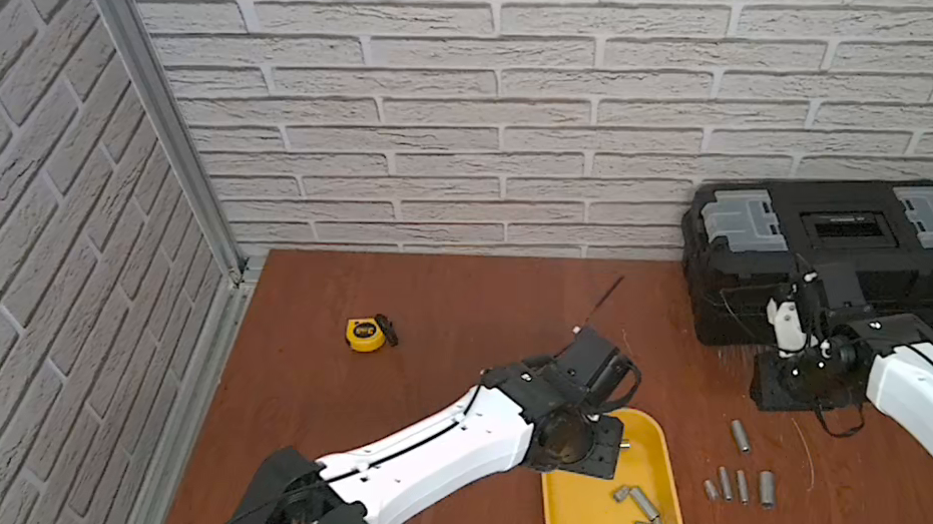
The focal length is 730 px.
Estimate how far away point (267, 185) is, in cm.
115.3
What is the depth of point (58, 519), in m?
0.830
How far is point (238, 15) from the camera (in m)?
0.936
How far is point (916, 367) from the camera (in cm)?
59.9
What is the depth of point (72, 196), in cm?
84.4
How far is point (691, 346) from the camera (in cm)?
113.6
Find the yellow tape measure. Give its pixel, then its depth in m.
(366, 336), 1.103 m
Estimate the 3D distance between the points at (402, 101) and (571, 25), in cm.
26.7
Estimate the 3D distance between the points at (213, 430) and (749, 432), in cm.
76.3
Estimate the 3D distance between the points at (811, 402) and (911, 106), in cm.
53.6
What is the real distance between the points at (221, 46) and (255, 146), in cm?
15.9
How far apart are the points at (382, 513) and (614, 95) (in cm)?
73.8
